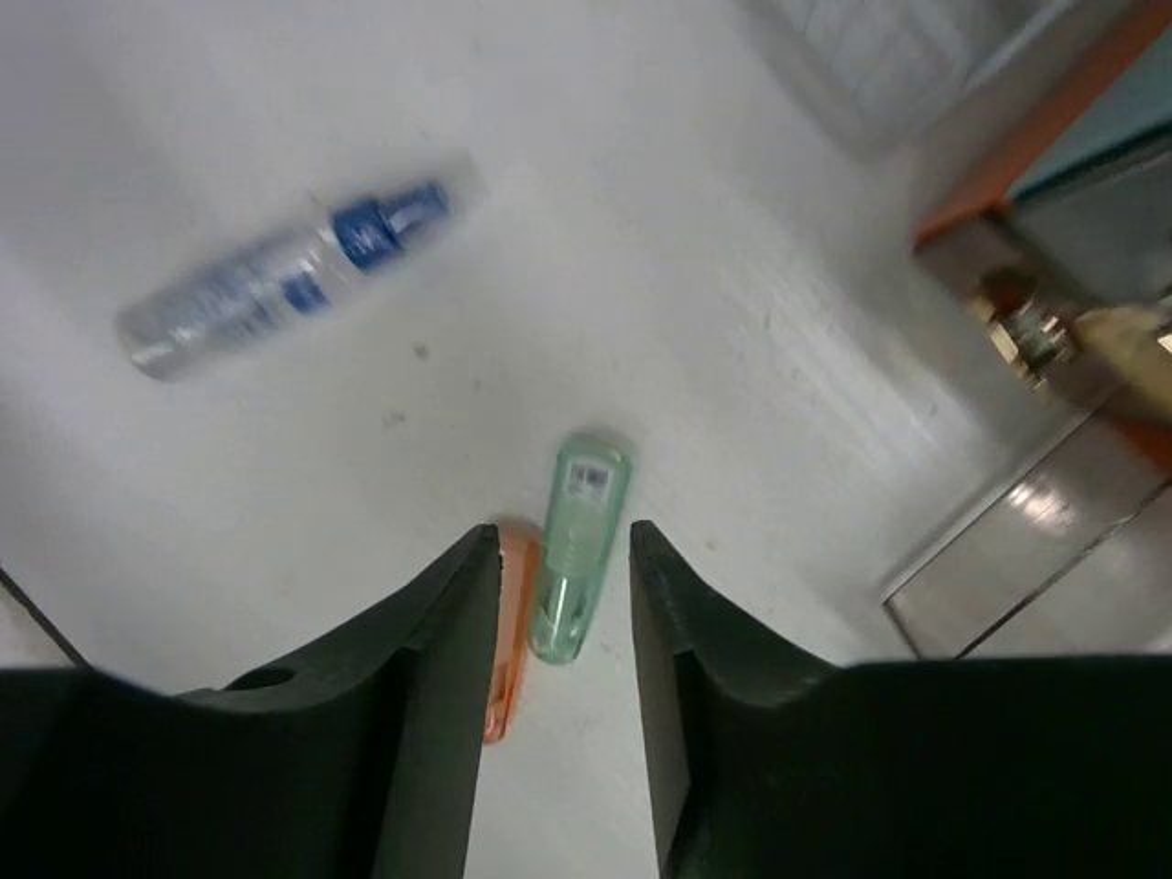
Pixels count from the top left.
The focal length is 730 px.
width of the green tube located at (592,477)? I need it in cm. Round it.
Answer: I'd estimate 2 cm.
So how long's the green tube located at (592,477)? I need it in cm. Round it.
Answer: I'd put the green tube located at (592,477) at 9 cm.
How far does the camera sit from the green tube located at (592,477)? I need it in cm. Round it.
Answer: 26 cm.
